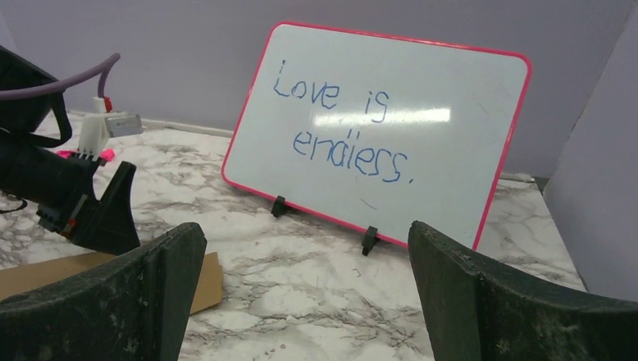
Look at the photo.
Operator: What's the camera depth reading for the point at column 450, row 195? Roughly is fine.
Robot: Roughly 49 centimeters.
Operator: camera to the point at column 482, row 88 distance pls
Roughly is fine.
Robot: That's 49 centimeters.
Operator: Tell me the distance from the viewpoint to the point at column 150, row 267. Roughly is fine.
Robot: Approximately 10 centimeters.
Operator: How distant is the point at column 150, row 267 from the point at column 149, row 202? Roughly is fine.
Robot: Approximately 54 centimeters.
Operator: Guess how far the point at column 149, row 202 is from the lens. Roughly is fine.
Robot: The depth is 59 centimeters.
